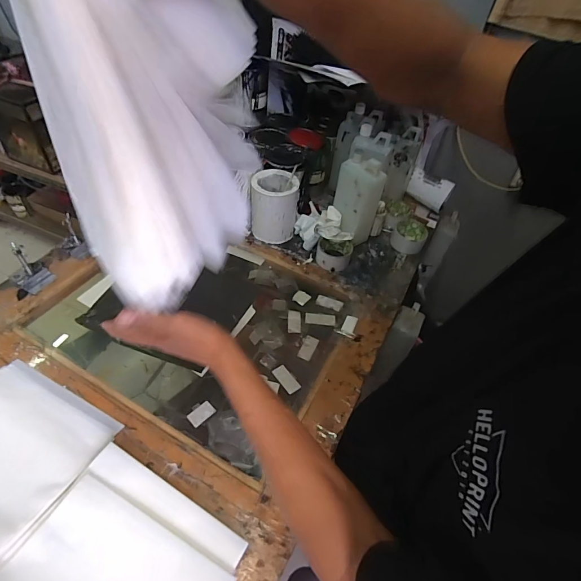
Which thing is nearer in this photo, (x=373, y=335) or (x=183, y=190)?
(x=183, y=190)

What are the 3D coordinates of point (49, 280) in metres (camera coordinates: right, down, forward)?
(-0.512, -0.021, 0.768)

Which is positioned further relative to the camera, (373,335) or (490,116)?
(373,335)

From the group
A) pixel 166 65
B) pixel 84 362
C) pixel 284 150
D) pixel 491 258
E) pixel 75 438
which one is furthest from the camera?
pixel 491 258

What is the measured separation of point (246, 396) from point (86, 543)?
11.91 inches

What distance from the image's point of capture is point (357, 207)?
0.832m

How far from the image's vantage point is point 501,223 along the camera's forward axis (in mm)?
1192

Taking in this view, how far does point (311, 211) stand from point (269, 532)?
0.717 m

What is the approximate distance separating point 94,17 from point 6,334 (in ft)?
2.166

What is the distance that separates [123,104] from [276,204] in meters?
0.563

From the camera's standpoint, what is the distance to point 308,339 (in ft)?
2.367

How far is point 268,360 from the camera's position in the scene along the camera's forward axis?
0.735 m

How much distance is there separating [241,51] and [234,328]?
20.02 inches

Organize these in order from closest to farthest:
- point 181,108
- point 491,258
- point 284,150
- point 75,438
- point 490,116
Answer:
point 181,108, point 490,116, point 75,438, point 284,150, point 491,258

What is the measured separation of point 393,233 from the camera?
0.922 metres

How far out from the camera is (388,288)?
32.80 inches

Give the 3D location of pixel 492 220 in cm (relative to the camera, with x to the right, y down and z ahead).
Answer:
(66.6, -23.1, 119.3)

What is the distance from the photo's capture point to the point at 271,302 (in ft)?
2.573

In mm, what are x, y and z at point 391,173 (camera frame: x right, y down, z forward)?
(263, -304, 941)

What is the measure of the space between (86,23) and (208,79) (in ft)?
0.343

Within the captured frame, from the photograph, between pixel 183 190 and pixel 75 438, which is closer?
pixel 183 190

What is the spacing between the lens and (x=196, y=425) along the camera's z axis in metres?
0.589

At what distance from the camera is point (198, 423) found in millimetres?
592
